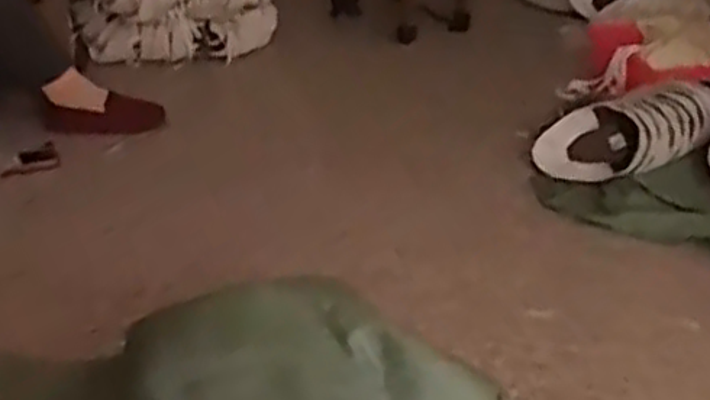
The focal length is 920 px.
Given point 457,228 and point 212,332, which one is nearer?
point 212,332

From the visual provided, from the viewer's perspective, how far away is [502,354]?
4.361 ft

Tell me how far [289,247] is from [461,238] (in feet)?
0.986

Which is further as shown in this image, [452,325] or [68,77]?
[68,77]

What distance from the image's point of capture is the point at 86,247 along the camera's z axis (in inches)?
61.11

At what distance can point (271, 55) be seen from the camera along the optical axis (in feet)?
6.858

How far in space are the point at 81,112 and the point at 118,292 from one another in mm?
379

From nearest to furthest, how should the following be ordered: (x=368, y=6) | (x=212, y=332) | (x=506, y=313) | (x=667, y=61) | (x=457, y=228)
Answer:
(x=212, y=332), (x=506, y=313), (x=457, y=228), (x=667, y=61), (x=368, y=6)

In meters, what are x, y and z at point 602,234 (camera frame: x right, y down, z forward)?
(0.423, 0.058, 1.610)

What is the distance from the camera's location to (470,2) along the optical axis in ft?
7.724

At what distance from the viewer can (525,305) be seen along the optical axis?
1451mm

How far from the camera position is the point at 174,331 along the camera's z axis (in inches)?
37.10

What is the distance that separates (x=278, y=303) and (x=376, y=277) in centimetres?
54.3

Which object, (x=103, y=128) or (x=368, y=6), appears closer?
(x=103, y=128)

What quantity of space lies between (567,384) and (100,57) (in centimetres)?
118.3

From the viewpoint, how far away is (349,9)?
2.258 metres

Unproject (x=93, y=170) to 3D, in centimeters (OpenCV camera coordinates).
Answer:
(-47.1, -5.4, 164.3)

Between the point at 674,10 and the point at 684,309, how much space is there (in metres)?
0.979

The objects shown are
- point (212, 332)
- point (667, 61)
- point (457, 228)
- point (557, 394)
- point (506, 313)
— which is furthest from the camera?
point (667, 61)

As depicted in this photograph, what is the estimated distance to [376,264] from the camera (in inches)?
60.31

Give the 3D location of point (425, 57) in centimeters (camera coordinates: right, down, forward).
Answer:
(16.4, -33.5, 218.1)

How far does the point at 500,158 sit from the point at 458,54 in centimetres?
48.7

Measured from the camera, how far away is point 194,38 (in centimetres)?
198.3
